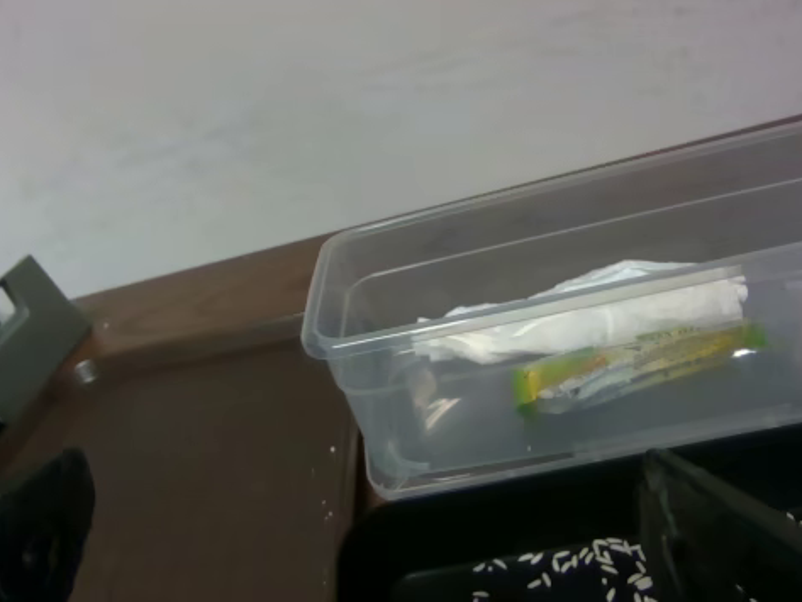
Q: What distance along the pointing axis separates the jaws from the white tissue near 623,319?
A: approximately 20.5 cm
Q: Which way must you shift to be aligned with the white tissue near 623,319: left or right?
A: right
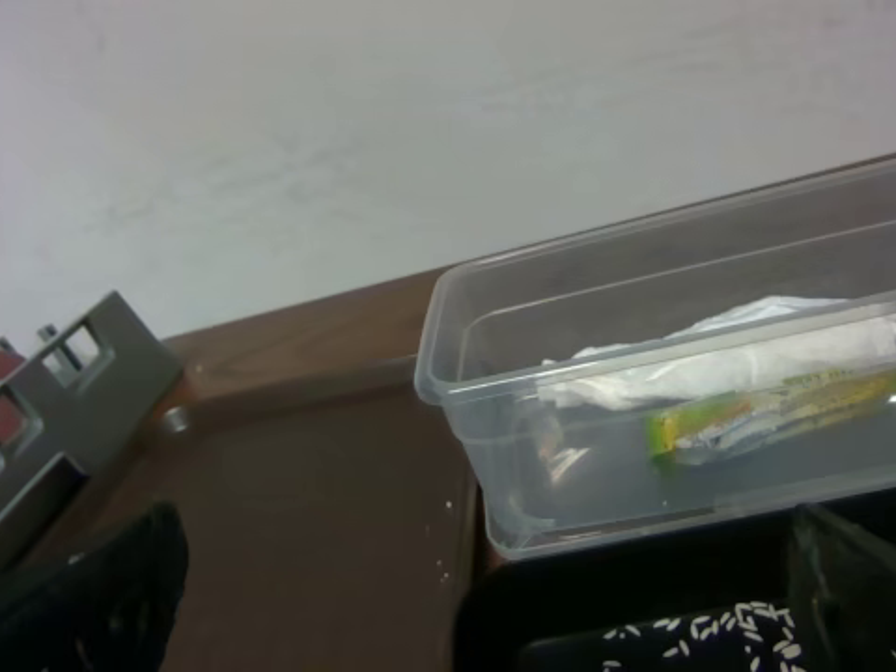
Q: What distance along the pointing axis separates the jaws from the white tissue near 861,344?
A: approximately 21.9 cm
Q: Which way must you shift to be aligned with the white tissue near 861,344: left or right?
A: right
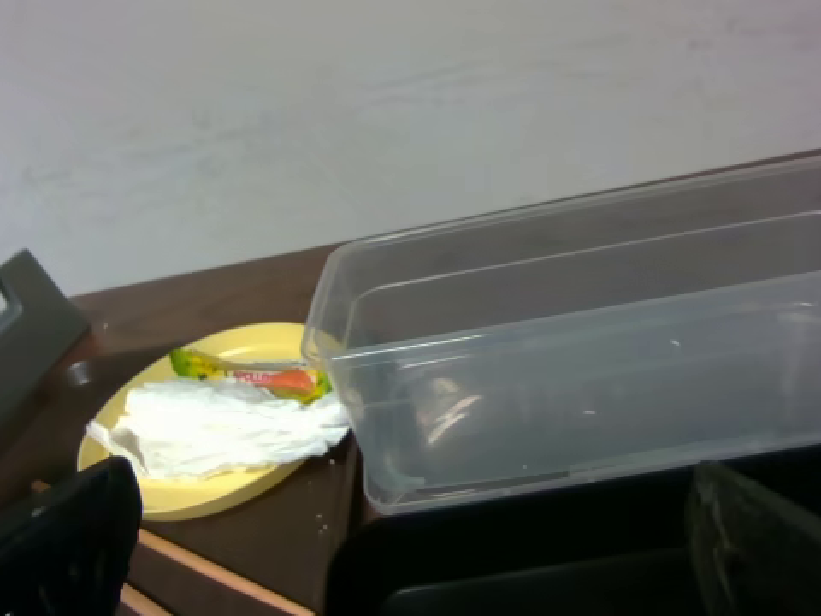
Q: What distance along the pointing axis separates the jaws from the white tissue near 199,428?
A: approximately 22.7 cm
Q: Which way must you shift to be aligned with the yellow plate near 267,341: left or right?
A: left
